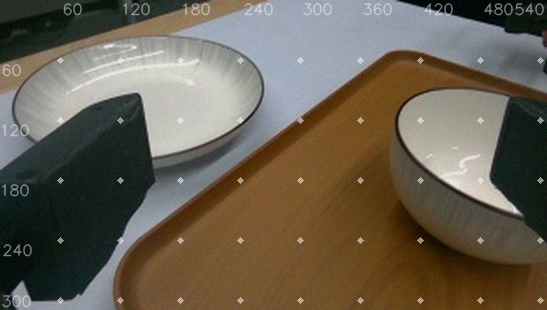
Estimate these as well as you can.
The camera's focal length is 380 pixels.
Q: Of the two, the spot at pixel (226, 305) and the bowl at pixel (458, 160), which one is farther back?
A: bowl at pixel (458, 160)
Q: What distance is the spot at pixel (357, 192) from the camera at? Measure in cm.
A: 25.8
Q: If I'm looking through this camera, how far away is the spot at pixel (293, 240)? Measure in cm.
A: 22.6
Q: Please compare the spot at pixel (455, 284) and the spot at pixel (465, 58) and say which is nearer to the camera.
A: spot at pixel (455, 284)
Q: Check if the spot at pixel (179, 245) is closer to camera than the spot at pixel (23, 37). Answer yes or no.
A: yes
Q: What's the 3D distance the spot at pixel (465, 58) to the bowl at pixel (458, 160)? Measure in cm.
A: 24.7
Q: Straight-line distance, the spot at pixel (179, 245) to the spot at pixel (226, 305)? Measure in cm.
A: 4.6
